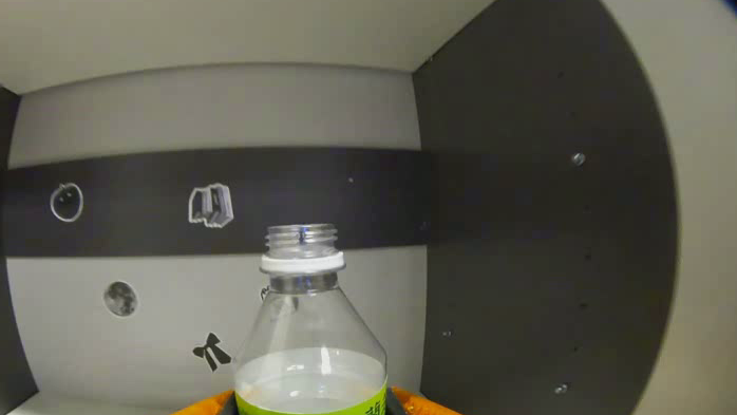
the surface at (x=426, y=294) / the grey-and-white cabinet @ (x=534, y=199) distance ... 7.6 in
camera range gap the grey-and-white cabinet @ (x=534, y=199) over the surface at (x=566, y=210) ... 1.1 in
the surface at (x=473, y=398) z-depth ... 9.6 in
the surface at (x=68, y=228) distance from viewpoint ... 9.7 in
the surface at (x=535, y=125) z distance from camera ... 8.0 in
